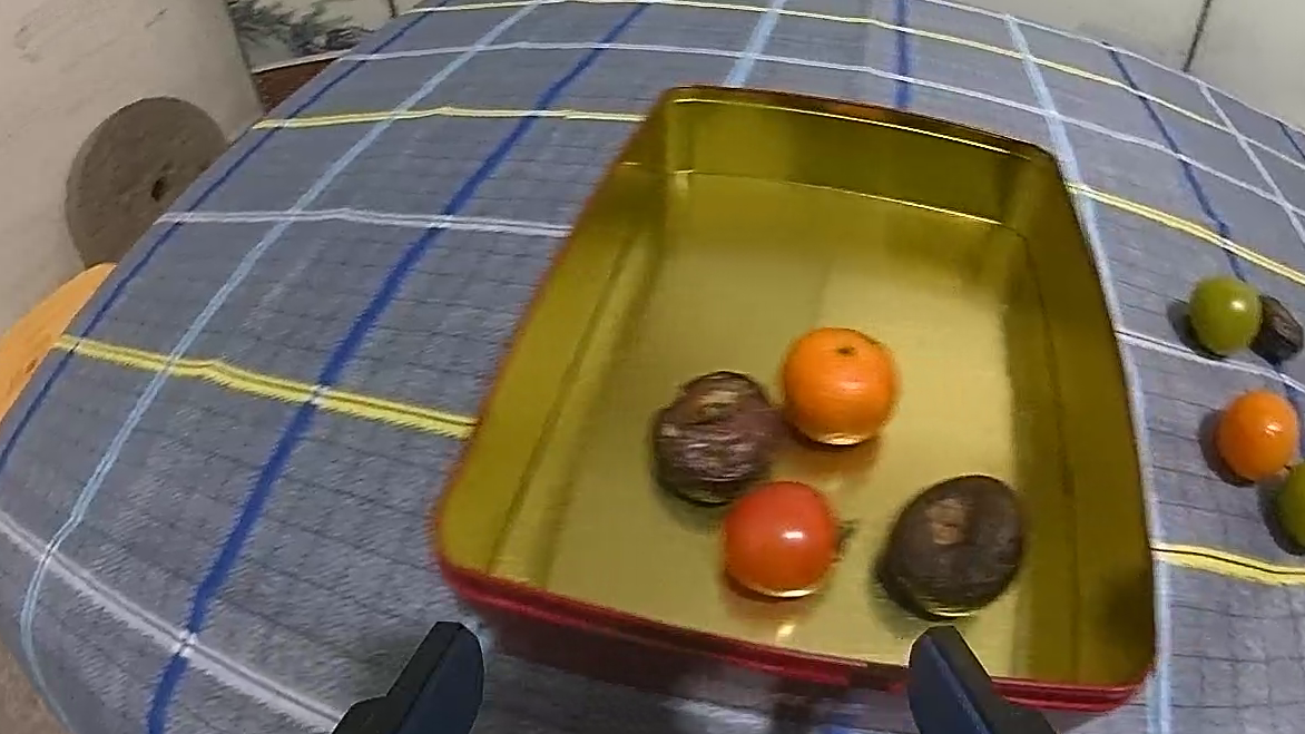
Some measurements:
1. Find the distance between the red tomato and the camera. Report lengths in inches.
6.8 inches.
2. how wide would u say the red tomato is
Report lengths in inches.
1.2 inches.
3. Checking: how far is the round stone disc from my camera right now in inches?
40.5 inches.
